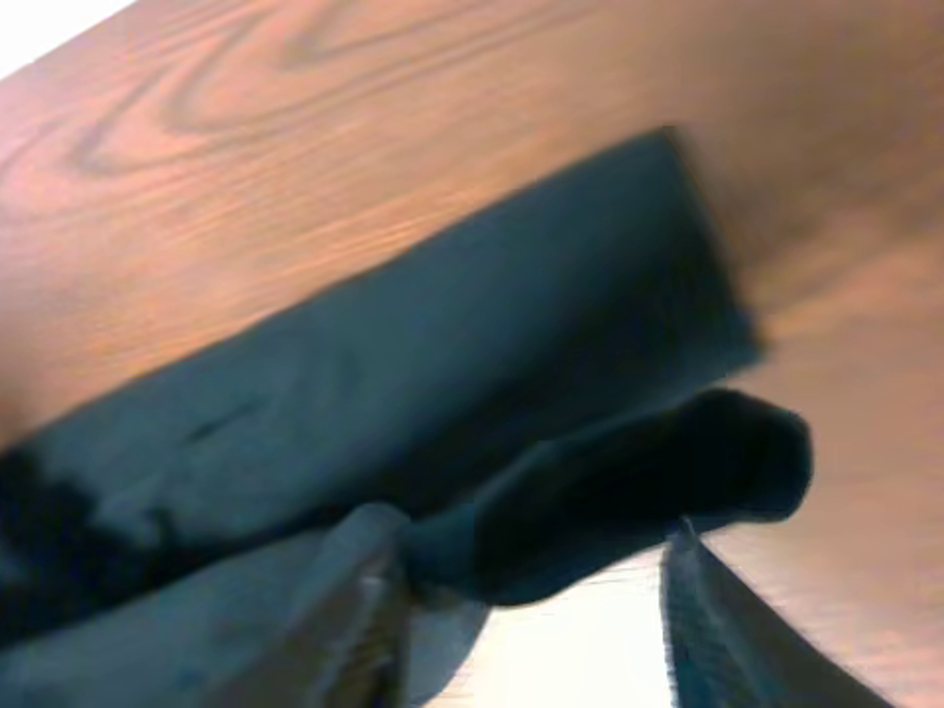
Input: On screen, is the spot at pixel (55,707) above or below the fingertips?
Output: below
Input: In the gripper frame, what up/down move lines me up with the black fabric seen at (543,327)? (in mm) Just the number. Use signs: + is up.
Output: -51
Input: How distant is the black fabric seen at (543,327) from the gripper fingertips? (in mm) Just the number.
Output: 231
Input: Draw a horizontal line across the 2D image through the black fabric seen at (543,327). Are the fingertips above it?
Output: no
